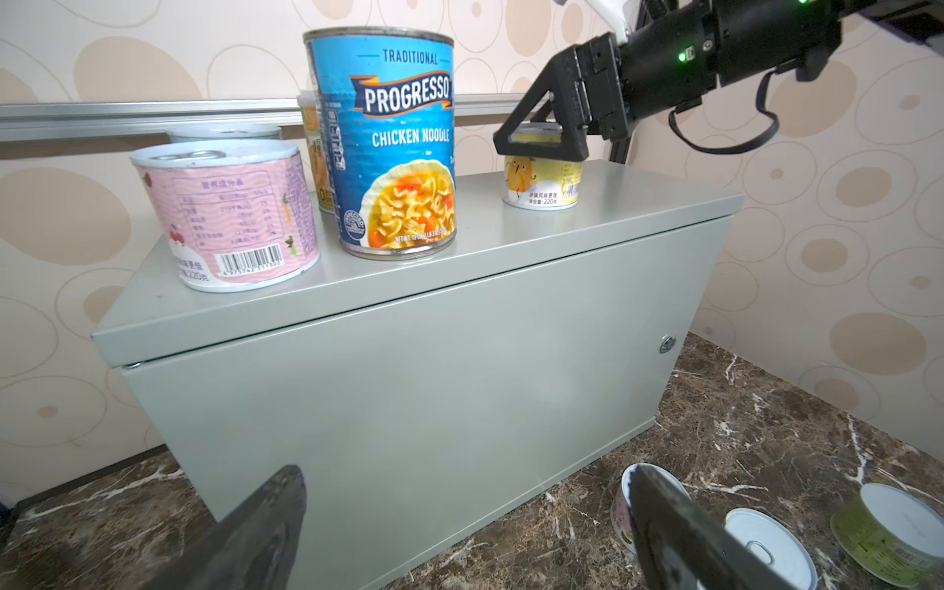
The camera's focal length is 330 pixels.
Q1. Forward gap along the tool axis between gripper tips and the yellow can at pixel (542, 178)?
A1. About 23.4cm, forward only.

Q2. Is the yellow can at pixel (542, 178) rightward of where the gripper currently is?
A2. Yep.

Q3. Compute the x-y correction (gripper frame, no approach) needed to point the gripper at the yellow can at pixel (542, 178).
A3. It's 6.8cm to the right and 4.4cm up in the gripper's frame.

